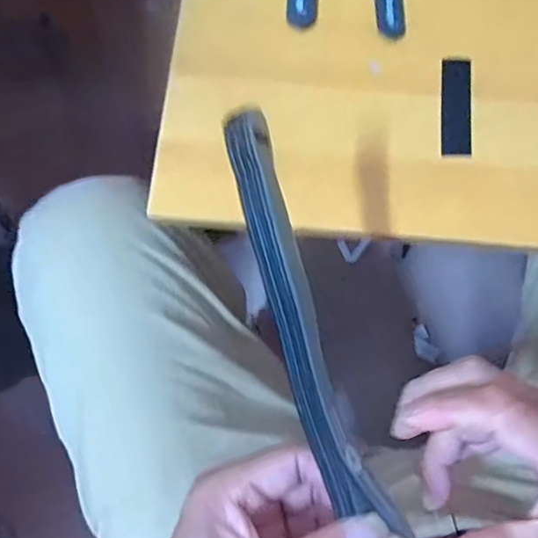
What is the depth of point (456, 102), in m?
0.37
